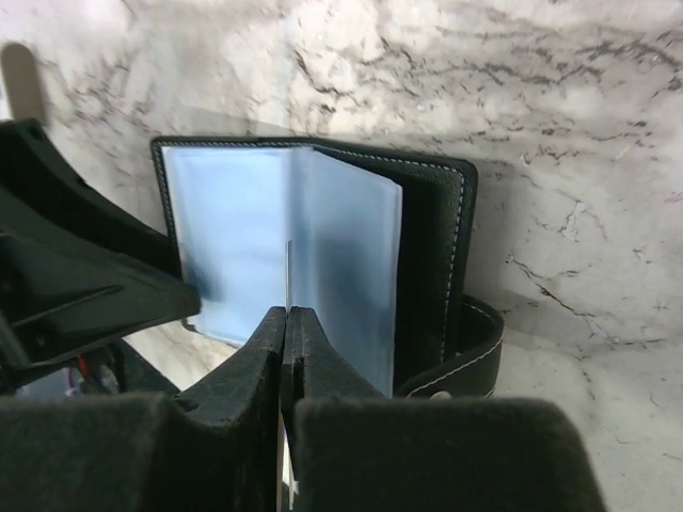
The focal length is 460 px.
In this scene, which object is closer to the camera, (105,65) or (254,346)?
(254,346)

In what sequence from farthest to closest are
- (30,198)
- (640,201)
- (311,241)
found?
(30,198) → (311,241) → (640,201)

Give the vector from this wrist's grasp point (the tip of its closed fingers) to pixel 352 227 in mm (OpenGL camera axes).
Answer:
(20, 30, -24)

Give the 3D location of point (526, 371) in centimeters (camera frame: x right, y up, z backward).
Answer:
(6.3, -4.0, -16.2)

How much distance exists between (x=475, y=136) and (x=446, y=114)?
0.47 inches

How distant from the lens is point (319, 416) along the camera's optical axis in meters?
0.033

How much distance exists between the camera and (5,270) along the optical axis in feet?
0.612

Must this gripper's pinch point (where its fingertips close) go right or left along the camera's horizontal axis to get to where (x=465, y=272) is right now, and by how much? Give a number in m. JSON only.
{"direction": "right", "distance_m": 0.058}

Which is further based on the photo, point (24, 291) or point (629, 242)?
point (24, 291)

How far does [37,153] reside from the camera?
0.700 ft

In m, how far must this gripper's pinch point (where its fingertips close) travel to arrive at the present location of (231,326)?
0.087

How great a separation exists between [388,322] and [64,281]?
14.1cm

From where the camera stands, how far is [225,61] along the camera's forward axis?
0.675 ft

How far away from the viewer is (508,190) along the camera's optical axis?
147 millimetres

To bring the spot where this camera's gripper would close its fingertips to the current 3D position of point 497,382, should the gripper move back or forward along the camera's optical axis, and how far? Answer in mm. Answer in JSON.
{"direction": "forward", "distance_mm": 22}

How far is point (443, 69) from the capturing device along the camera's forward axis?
0.485ft

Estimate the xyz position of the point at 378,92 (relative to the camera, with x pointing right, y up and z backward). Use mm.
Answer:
(13, 58, -164)

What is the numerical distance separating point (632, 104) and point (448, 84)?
0.051 metres

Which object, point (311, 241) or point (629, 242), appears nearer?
point (629, 242)

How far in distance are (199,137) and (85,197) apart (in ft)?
0.219

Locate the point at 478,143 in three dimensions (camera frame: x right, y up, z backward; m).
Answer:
(0.043, 0.035, -0.148)

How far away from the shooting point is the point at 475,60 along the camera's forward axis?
141 millimetres

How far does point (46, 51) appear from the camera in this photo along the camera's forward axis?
310 millimetres

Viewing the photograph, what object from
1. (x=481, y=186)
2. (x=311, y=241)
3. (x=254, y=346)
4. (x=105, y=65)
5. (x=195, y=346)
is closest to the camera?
(x=254, y=346)

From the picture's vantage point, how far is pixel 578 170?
5.26 inches

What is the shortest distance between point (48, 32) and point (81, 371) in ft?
1.036

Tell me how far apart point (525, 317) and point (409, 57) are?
0.094 metres
